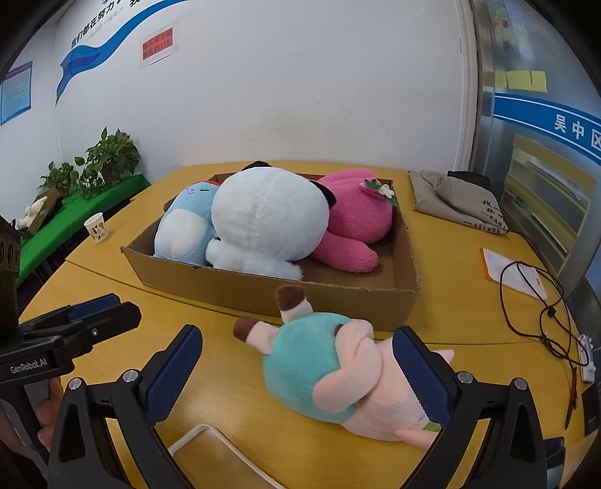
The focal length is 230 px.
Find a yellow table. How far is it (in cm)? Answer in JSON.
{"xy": [233, 361], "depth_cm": 25.1}
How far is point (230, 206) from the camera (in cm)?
25.9
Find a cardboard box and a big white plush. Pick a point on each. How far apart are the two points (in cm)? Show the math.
Cardboard box: pixel (263, 290), depth ≈ 26.3 cm
Big white plush: pixel (267, 222), depth ≈ 25.4 cm
Difference across the image ≈ 7.7 cm
Depth difference = 26.3 − 25.4 = 0.9 cm
Distance = √(difference across the image² + depth difference²) = √(7.7² + 0.9²) = 7.8 cm
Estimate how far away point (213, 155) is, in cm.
97.0
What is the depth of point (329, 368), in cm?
16.2
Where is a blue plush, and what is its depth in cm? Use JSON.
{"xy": [184, 230], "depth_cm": 31.7}
